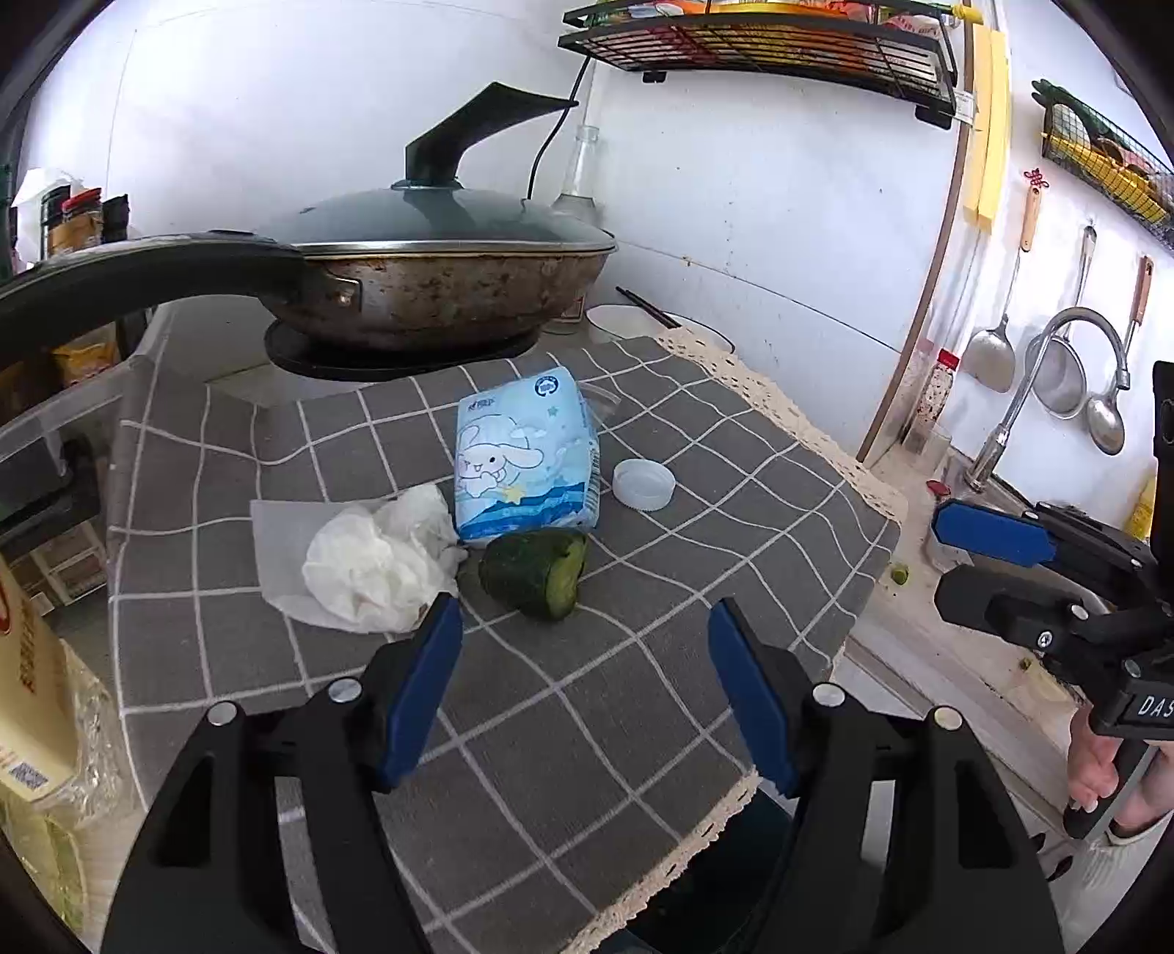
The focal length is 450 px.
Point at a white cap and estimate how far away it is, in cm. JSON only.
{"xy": [643, 483], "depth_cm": 22.1}
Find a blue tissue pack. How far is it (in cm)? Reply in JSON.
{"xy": [521, 455], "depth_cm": 18.4}
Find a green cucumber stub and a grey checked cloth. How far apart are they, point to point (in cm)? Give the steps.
Green cucumber stub: pixel (536, 573), depth ≈ 14.0 cm
Grey checked cloth: pixel (660, 704), depth ≈ 12.8 cm
Offset across the image ≈ 5.7 cm
Depth offset = 14.0 - 12.8 = 1.2 cm
Straight-line distance = √(offset across the image² + depth offset²) = √(5.7² + 1.2²) = 5.8 cm
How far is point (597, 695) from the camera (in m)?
0.123
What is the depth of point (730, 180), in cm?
37.3
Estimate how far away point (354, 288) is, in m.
0.200
